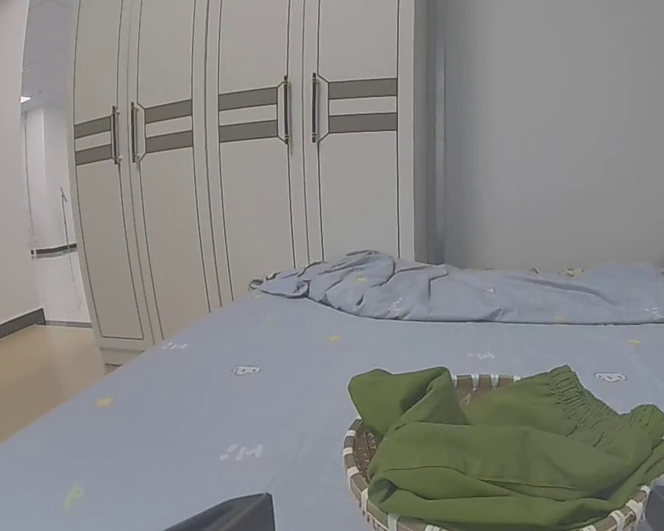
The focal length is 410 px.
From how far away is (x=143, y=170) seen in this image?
168.9 cm

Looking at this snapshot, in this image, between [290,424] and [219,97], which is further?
[219,97]

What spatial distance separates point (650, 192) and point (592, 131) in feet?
1.35

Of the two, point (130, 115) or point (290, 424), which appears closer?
point (290, 424)

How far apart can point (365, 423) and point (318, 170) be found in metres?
1.21

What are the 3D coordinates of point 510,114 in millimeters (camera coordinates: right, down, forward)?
(763, -702, 1666)

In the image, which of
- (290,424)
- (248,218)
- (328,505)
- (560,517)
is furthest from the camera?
(248,218)

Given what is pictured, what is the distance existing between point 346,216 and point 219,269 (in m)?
0.56

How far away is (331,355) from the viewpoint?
741 millimetres

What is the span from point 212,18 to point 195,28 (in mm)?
81

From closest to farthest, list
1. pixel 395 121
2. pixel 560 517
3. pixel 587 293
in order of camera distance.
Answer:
pixel 560 517 < pixel 587 293 < pixel 395 121

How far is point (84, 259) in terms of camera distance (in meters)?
1.88

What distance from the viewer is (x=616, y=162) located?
1.54 meters

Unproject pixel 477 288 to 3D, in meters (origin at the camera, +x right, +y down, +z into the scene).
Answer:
(0.352, 0.054, 0.957)

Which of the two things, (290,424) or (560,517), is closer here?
(560,517)

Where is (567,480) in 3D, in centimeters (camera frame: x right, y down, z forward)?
(16.2, 15.6, 23.5)

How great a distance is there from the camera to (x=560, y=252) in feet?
5.58

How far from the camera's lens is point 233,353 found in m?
0.80

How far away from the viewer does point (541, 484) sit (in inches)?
9.53

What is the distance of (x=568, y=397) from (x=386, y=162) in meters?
1.15

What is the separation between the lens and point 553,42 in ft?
5.06

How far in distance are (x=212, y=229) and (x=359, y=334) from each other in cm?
99.9

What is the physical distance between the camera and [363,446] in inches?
13.74
